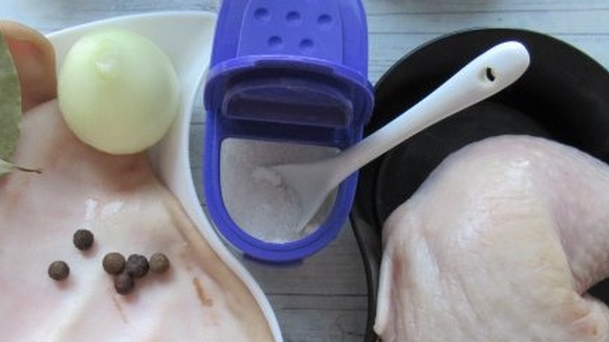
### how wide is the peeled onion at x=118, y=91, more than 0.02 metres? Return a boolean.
true

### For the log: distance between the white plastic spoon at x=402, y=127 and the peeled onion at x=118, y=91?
Just about 0.128 metres.

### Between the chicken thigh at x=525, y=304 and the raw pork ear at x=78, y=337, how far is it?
Somewhere around 0.207 metres.

